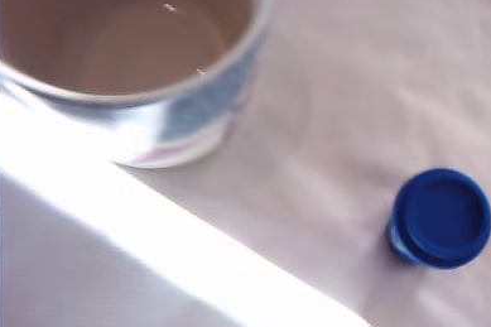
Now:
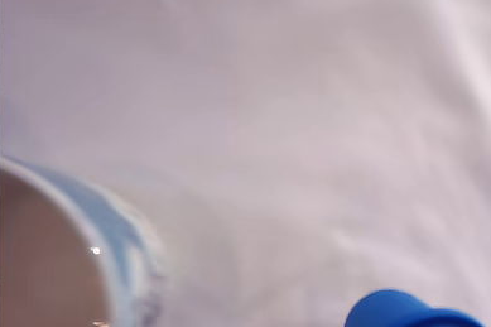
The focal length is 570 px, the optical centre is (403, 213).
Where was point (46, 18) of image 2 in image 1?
out of view
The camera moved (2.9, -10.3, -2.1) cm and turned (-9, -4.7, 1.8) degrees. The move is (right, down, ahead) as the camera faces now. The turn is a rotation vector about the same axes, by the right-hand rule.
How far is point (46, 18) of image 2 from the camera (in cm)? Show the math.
In image 1: out of view, so can't triangulate
Depth by eye ≈ 21.4 cm
